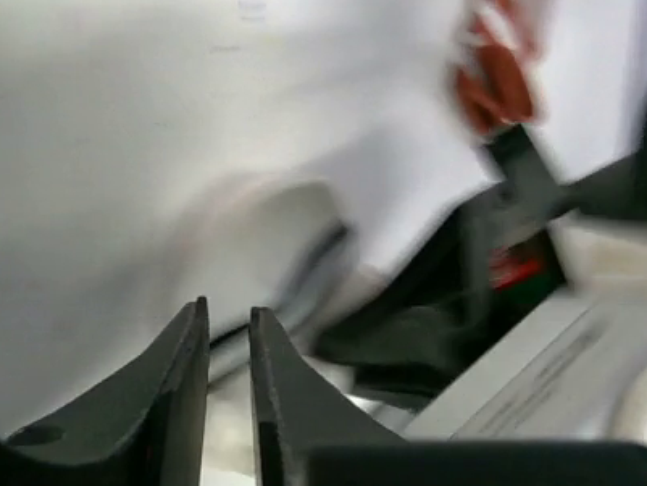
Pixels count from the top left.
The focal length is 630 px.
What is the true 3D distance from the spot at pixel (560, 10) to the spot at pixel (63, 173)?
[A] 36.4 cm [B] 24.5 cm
A
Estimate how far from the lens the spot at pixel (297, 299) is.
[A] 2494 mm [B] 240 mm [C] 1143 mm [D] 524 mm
B
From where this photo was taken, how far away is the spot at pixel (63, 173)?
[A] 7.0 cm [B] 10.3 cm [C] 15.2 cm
C
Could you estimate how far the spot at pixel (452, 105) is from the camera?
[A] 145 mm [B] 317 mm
B
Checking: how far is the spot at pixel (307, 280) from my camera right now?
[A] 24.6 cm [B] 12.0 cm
A
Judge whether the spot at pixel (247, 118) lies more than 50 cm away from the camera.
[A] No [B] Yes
A
